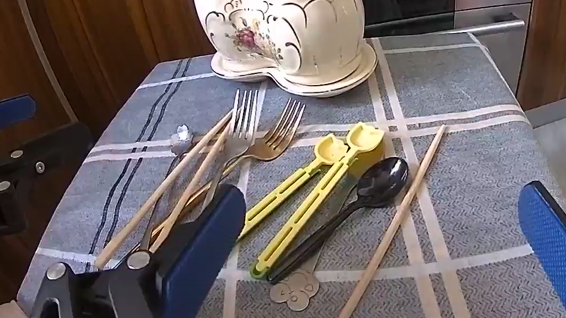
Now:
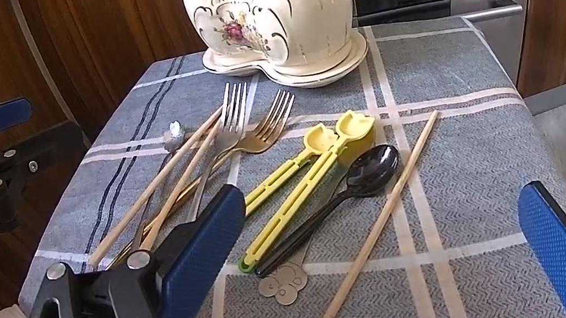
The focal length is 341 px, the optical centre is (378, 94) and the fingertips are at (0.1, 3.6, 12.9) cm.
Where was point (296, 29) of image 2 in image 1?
[310, 40]
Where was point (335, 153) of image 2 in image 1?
[346, 164]
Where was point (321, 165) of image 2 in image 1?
[332, 175]
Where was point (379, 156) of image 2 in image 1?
[389, 168]
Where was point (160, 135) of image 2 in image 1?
[167, 138]
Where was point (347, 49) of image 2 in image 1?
[358, 61]
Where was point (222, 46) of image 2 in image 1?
[233, 51]
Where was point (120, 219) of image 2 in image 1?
[127, 221]
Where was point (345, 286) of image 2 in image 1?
[356, 293]
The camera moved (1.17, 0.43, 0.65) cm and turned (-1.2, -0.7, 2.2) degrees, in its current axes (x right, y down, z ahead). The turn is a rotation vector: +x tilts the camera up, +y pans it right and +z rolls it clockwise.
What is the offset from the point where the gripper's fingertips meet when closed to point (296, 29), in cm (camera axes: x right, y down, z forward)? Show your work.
Same point in image 1: (310, 40)
Lens distortion: too large to triangulate
Depth by eye ≈ 25.2 cm
Right of the camera ≈ -6.3 cm
Down from the camera ≈ -5.0 cm
From the fingertips = (right, down, depth) - fingertips = (-6.3, -5.0, 25.2) - (0.1, 3.6, 12.9) = (-6.4, -8.6, 12.3) cm
Between the fingers? no
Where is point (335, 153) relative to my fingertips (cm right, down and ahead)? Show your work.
Same point in image 1: (346, 164)
Lens distortion: small
Without the rotation = (346, 164) rotated by (1.2, 0.7, -2.2) degrees = (353, 158)
Disparity in x = 353 - 335 = 18 px
Pixels from centre = 353 - 378 = -25 px
Depth = (focal length · move right - pixels from centre · move ahead) / disparity = (341 · 1.17 - (-25) · 0.65) / 18 = (398.97 - (-16.25)) / 18 = 415.22 / 18 = 23.1 cm
Right of the camera = (x - centre x) · depth / focal length = (335 - 378) · 23.1 / 341 = -2.9 cm
Down from the camera = (y - centre y) · depth / focal length = (153 - 94) · 23.1 / 341 = 4.0 cm
From the fingertips = (right, down, depth) - fingertips = (-2.9, 4.0, 23.1) - (0.1, 3.6, 12.9) = (-3.0, 0.4, 10.2) cm
Between the fingers? no
